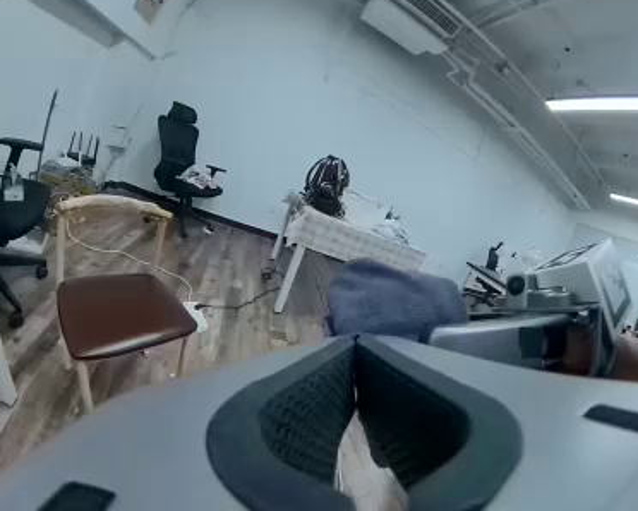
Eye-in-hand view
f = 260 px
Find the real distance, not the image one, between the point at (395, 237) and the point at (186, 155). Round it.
about 2.2 meters
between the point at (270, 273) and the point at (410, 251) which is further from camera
the point at (270, 273)
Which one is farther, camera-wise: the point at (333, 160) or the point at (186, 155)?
the point at (186, 155)
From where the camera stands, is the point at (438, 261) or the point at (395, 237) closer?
the point at (395, 237)
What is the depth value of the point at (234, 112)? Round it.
about 2.5 meters
